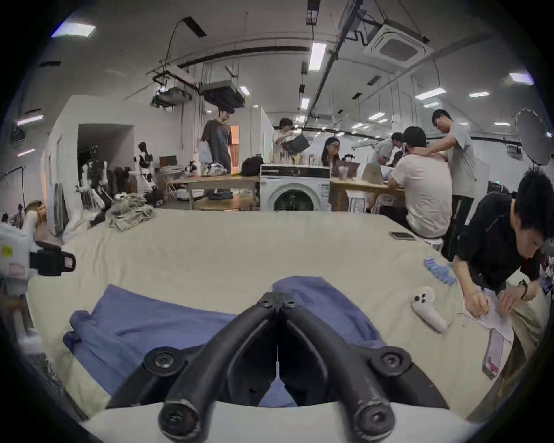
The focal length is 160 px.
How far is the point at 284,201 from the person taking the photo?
1429 mm

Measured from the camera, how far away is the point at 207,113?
520.1 cm

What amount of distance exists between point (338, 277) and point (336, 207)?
1099 millimetres

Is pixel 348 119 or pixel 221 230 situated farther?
pixel 348 119

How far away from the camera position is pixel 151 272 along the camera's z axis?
15.04 inches

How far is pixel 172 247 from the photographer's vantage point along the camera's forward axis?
0.532 metres

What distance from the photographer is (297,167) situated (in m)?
1.269

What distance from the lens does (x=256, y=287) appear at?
379mm

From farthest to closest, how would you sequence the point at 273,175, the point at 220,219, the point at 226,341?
the point at 273,175 → the point at 220,219 → the point at 226,341

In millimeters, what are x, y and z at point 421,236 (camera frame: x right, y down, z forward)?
(1069, 108, 903)

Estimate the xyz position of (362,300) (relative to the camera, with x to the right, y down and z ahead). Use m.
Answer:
(0.204, 0.187, 0.328)

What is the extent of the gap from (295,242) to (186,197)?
143.96 inches

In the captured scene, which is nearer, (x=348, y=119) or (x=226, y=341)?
(x=226, y=341)

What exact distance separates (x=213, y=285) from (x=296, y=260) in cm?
25.7

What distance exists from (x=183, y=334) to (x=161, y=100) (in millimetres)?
6516

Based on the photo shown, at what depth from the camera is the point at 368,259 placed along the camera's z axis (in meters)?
0.495

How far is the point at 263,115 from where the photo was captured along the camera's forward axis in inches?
221.90

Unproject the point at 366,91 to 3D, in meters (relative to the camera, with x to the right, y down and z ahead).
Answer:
(4.342, -6.367, 5.531)

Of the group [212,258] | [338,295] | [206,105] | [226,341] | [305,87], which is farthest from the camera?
[305,87]

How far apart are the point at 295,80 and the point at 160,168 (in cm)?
659.7

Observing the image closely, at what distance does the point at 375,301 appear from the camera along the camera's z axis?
0.317 meters

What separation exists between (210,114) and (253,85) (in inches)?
100.66

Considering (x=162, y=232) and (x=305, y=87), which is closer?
(x=162, y=232)
